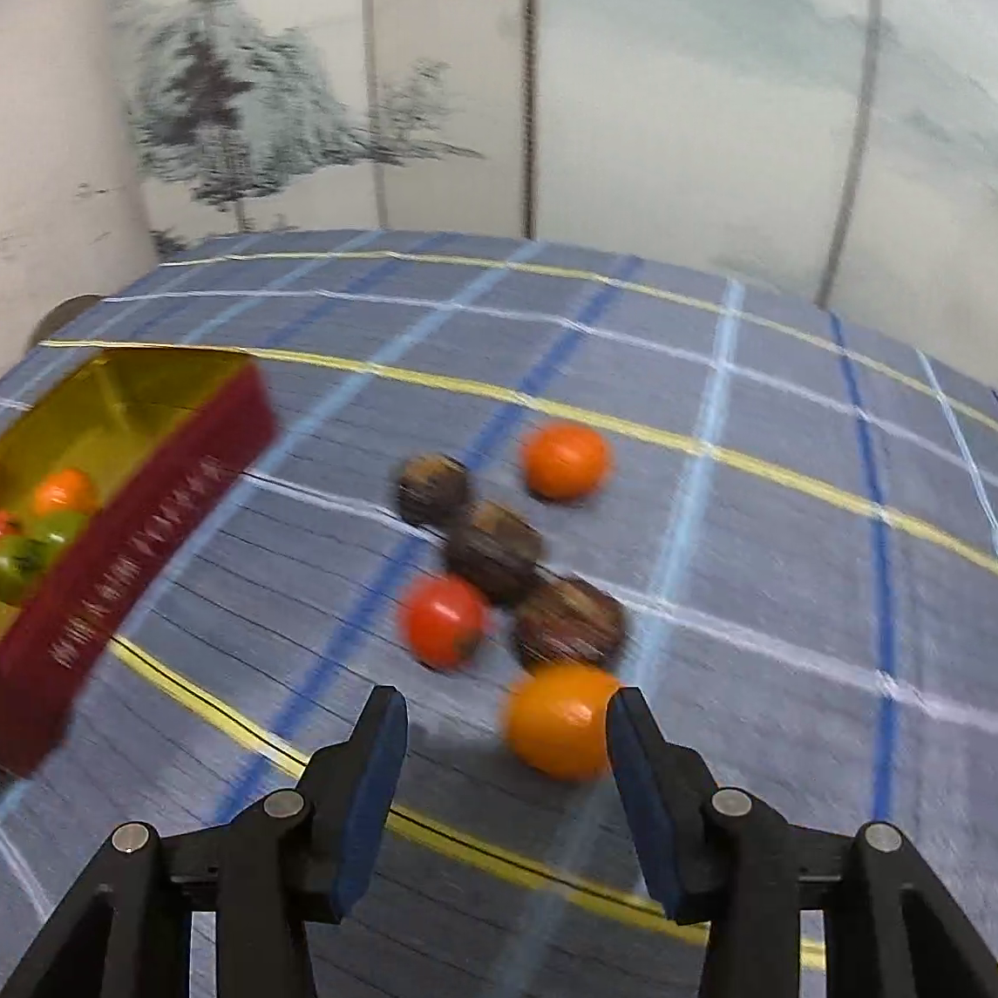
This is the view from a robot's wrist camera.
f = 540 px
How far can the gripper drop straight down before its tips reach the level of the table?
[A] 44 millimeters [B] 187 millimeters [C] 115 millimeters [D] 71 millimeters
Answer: A
